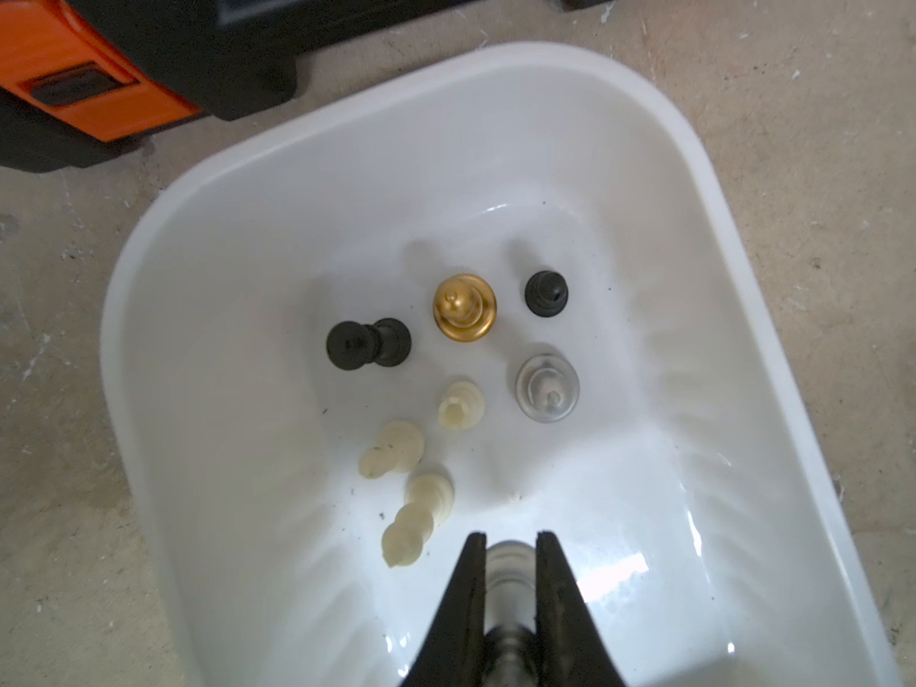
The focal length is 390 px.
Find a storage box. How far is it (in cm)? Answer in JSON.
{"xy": [713, 197], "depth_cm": 9.6}
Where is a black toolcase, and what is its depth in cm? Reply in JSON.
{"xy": [236, 64], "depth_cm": 13.3}
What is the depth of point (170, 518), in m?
0.099
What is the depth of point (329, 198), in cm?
12.4
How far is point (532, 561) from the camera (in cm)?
8.4
